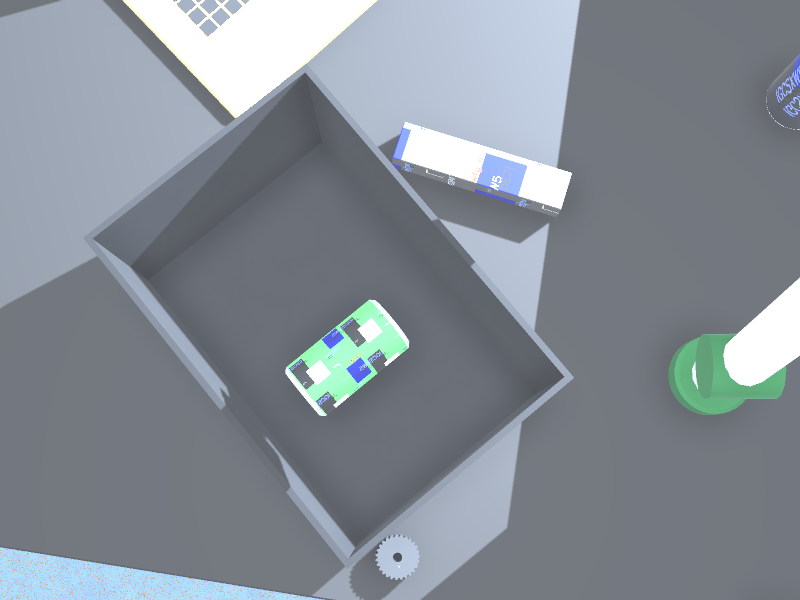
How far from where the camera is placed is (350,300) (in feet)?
3.937

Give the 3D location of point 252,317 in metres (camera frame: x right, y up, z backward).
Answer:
(-0.162, -0.019, -1.197)

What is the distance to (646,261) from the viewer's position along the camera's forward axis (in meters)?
1.209

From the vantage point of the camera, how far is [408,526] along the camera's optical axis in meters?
1.165

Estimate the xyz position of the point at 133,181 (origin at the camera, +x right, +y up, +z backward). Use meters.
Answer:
(-0.299, 0.133, -1.224)

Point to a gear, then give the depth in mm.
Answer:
(397,565), 1137 mm

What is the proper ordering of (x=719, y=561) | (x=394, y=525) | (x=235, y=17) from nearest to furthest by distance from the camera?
(x=394, y=525), (x=719, y=561), (x=235, y=17)

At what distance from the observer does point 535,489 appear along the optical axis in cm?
117.1

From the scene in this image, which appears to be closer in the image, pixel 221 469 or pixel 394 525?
pixel 394 525

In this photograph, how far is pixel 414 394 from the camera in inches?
46.60

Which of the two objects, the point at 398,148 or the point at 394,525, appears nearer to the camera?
the point at 394,525

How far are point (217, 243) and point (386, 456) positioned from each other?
300 mm

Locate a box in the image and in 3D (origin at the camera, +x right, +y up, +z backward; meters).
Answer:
(481, 169), at (0.089, 0.142, -1.188)

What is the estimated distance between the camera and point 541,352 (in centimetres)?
98.2

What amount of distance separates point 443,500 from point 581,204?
1.185 ft

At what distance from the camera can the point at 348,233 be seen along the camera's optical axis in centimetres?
121.2

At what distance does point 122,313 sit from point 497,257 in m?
0.419

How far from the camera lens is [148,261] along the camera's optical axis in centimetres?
115.3

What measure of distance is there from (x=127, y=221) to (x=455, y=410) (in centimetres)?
40.4
